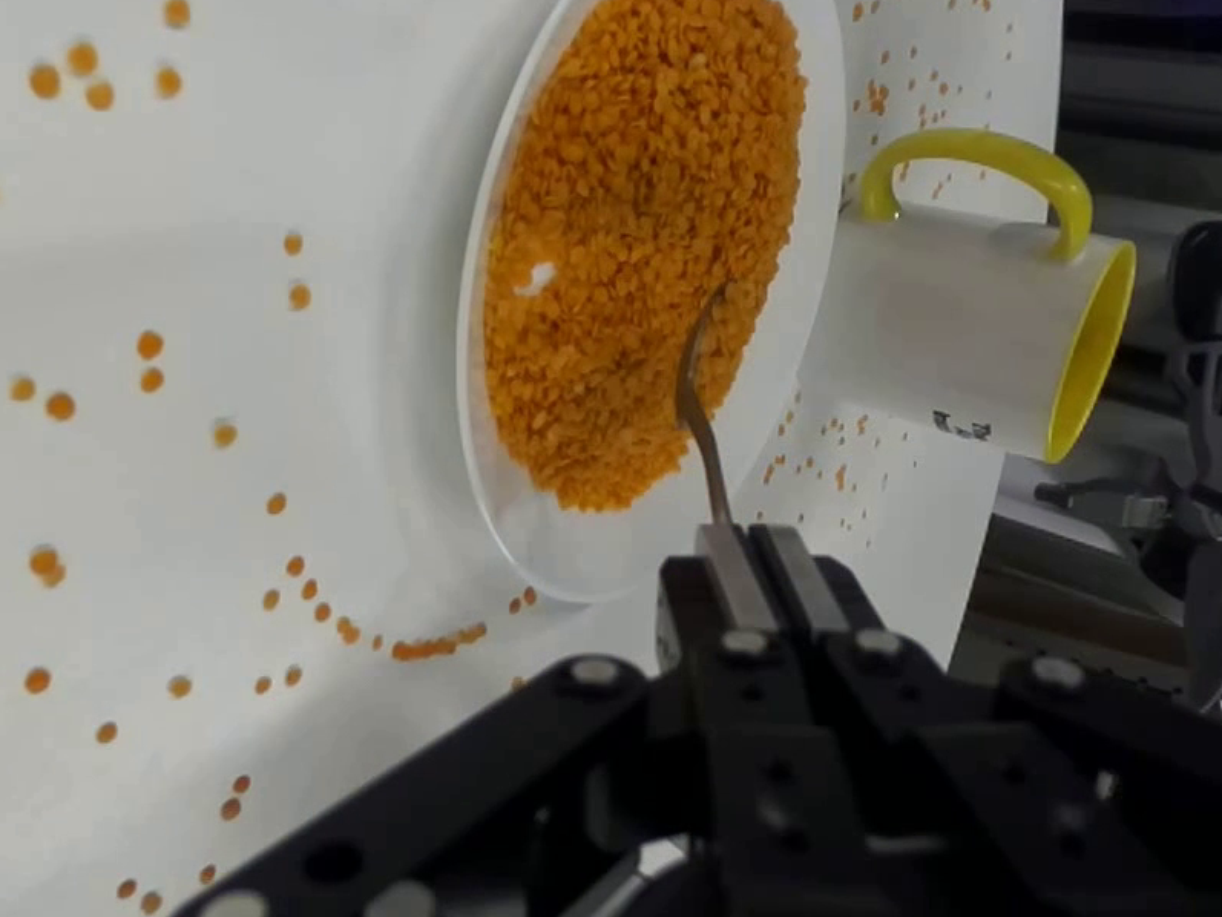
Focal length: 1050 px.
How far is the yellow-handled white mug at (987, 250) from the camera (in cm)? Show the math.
Actual size ≈ 10.0 cm
Endpoints: (934, 425), (1022, 141)
Apparent size = √((1022 - 934)² + (425 - 141)²) = 297 px
Distance = focal length × actual size / apparent size = 1050 × 10.0 / 297 = 35.4 cm
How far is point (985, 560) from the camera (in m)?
2.645
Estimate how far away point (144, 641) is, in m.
0.196
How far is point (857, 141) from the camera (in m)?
0.389
